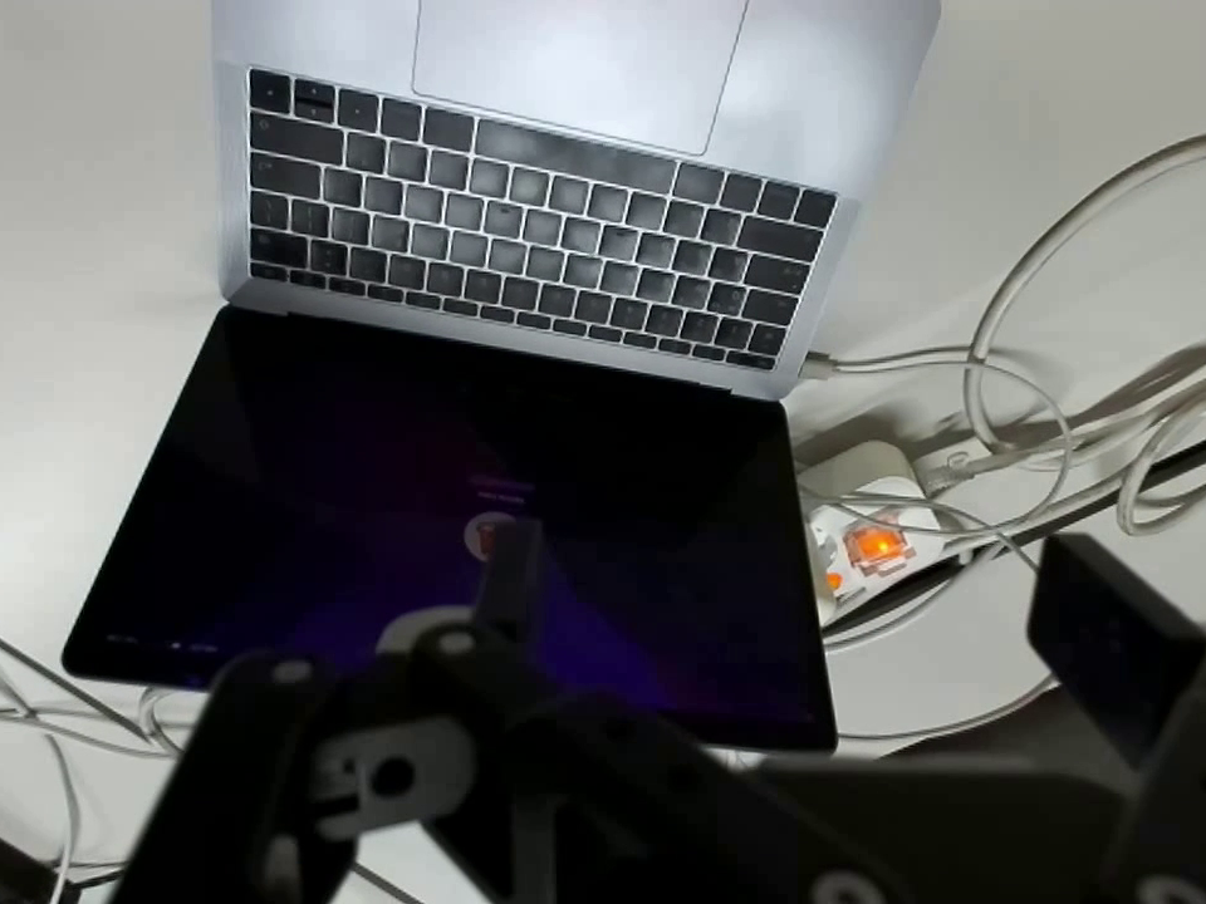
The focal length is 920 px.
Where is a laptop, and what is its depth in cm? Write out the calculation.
Pixel: (542, 177)
Edges: (220, 199), (863, 199)
Size in pixels = 863 - 220 = 643 px
Real size: about 30.6 cm
Depth = focal length * real size / size in pixels = 920 * 30.6 / 643 = 43.8 cm
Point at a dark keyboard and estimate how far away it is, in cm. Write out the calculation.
Pixel: (446, 211)
Edges: (250, 171), (805, 287)
Size in pixels = sqrt((805 - 250)^2 + (287 - 171)^2) = 567 px
Real size: about 27.3 cm
Depth = focal length * real size / size in pixels = 920 * 27.3 / 567 = 44.3 cm
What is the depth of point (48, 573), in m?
0.573
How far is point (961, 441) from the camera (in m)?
0.546
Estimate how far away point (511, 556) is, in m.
0.142
